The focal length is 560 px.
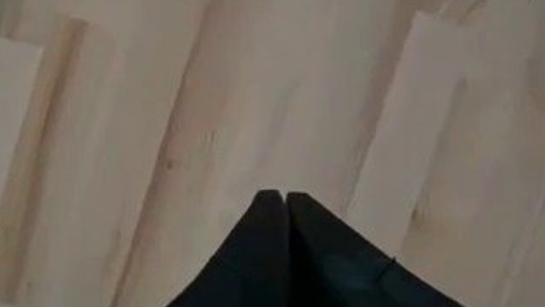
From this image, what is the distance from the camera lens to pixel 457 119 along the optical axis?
1.326ft

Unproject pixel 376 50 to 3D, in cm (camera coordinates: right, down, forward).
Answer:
(7.2, -7.1, 38.9)

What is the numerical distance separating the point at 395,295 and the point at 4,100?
1.165ft

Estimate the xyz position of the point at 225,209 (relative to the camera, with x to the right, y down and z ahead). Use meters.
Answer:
(-0.034, 0.039, 0.392)

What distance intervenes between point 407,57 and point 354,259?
0.335m

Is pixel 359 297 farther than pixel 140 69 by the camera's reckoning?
No

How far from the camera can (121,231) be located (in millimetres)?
385

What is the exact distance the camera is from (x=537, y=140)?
0.415 meters

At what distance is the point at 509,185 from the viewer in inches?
16.41

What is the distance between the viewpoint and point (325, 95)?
0.389 meters

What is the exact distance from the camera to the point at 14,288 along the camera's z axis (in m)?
0.381

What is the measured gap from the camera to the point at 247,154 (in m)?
0.388

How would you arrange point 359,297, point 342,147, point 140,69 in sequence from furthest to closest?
point 342,147 > point 140,69 > point 359,297

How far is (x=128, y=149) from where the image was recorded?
37.7cm

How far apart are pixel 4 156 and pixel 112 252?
0.099 m

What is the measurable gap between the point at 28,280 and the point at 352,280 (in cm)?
36.5

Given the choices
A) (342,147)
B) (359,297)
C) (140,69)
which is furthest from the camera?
(342,147)

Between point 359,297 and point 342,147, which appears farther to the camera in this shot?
point 342,147

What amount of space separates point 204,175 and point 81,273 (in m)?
0.110

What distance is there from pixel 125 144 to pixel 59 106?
1.98 inches

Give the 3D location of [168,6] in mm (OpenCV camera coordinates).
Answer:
(-70, -99, 366)

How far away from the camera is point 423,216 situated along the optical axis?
1.351ft

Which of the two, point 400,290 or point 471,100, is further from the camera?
point 471,100
